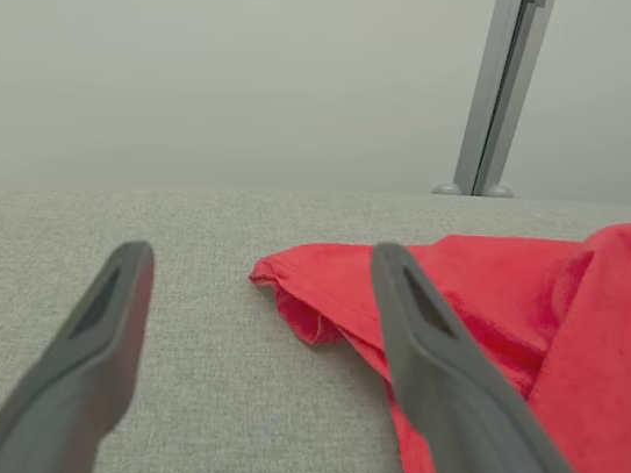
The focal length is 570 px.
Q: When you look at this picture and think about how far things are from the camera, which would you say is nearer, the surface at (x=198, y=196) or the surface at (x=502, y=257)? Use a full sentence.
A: Comparing how far the surface at (x=198, y=196) and the surface at (x=502, y=257) are from the camera, the nearer is the surface at (x=502, y=257).
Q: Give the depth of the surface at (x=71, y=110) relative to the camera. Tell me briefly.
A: The depth of the surface at (x=71, y=110) is 68.1 cm.
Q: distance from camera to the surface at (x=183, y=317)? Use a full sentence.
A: The surface at (x=183, y=317) appears at a camera distance of 28.5 cm.
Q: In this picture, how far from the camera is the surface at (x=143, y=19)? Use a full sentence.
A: From the lens, the surface at (x=143, y=19) is about 63.0 cm away.
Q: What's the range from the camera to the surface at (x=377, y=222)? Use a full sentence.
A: As far as I can tell, the surface at (x=377, y=222) is 39.9 cm from the camera.
